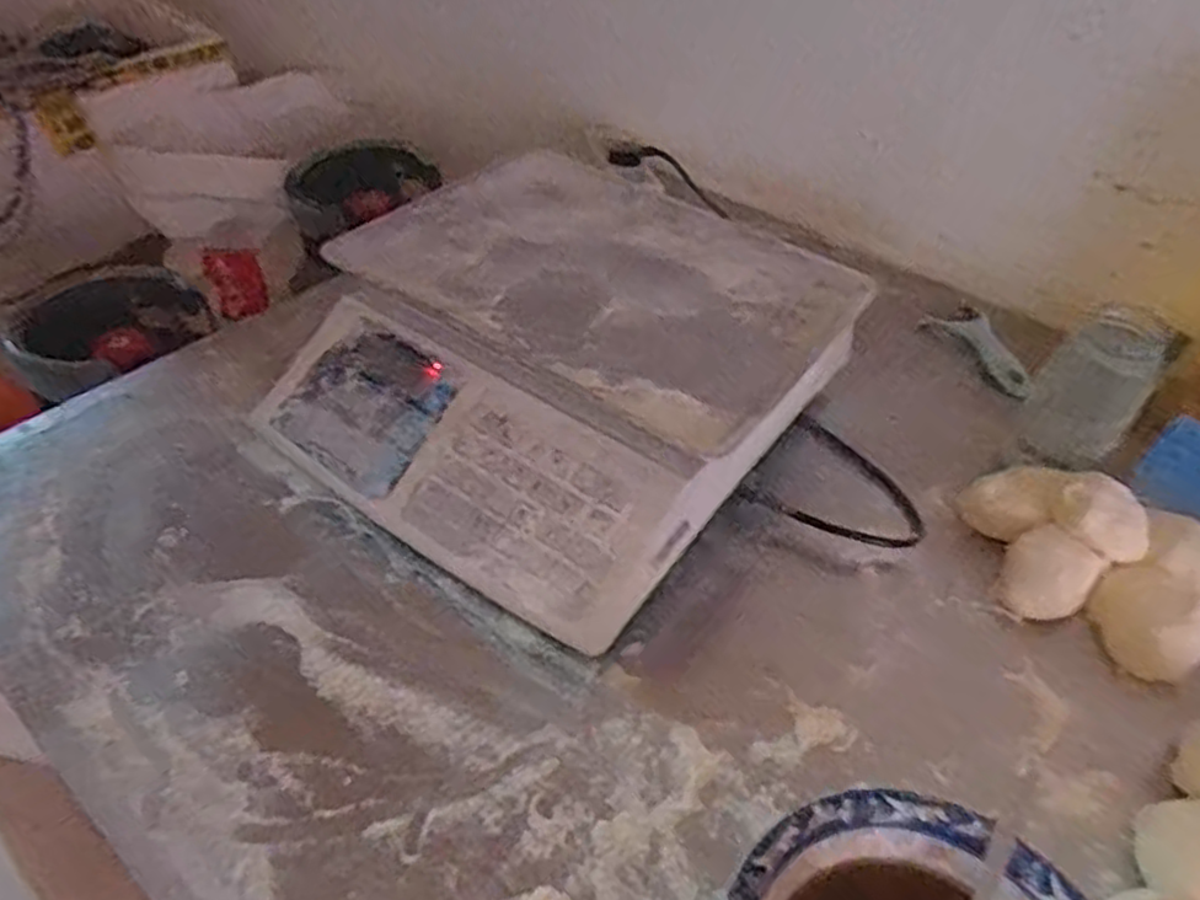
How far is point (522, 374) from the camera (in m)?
0.55
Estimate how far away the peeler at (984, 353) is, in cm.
71.4
